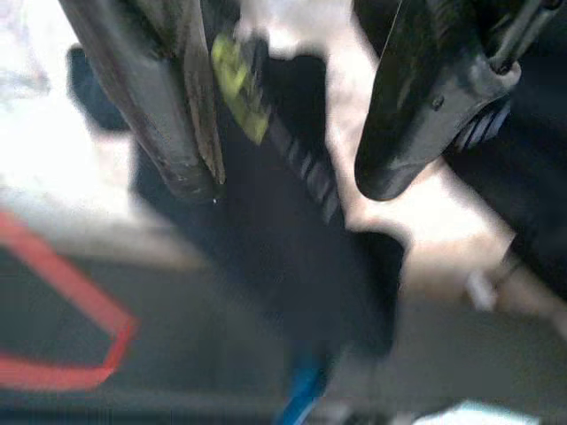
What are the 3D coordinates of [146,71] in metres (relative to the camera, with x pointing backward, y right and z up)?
(-0.055, -0.022, 0.023)

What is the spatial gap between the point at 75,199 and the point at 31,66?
40.3cm

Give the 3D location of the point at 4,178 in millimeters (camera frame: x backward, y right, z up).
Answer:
(-1011, -811, 113)

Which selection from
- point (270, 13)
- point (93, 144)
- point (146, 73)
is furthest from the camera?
point (93, 144)

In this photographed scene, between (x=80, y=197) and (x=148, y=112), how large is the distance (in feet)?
3.862

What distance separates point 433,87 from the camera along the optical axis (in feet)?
0.200

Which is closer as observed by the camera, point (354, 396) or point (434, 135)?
point (434, 135)

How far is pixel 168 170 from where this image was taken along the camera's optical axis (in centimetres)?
7.9

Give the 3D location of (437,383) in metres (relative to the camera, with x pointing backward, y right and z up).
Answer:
(-0.938, 0.412, -0.448)

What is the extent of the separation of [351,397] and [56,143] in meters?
1.021

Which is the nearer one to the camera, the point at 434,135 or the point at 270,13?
the point at 434,135

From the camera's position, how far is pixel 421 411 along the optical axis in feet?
2.881

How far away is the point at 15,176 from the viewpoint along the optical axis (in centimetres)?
100.8

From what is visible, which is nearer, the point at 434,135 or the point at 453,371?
the point at 434,135

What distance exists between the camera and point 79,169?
1.004 metres

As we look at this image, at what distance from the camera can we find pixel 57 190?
105.1 centimetres

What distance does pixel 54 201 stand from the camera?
1080mm

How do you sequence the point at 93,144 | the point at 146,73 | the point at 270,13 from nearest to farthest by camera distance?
the point at 146,73, the point at 270,13, the point at 93,144

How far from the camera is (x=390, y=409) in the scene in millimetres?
867

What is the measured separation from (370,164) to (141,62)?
6.0 cm

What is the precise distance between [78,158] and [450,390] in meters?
1.201

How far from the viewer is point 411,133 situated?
0.231ft
